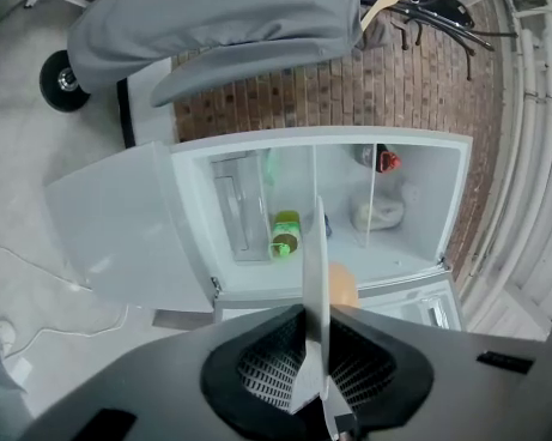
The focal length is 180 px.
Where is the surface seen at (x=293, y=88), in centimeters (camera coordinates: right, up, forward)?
(6.4, 65.5, 77.5)

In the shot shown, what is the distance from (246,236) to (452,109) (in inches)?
54.12

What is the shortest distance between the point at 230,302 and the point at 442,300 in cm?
67.5

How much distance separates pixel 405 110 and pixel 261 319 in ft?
3.828

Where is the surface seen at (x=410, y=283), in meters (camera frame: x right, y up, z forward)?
(0.421, -0.210, 0.463)

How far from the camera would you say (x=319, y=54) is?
1.229 feet

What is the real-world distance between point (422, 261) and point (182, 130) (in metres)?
1.291

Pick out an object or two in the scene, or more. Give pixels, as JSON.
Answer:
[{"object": "plate", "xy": [314, 259]}, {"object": "egg", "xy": [346, 285]}]

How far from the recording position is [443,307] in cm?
38.3

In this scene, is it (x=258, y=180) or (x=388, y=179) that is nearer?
(x=258, y=180)

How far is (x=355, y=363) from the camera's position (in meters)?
0.065

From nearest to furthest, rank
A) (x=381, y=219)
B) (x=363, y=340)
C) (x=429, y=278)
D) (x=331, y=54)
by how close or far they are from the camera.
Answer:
(x=363, y=340) → (x=331, y=54) → (x=429, y=278) → (x=381, y=219)

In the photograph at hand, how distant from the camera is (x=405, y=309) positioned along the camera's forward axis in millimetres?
423

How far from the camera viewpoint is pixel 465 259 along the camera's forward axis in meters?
1.143

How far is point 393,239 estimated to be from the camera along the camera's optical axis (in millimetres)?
670

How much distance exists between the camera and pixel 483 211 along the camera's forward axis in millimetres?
915

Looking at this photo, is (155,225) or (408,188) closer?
(155,225)

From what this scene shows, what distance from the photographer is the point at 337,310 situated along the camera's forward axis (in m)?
0.090
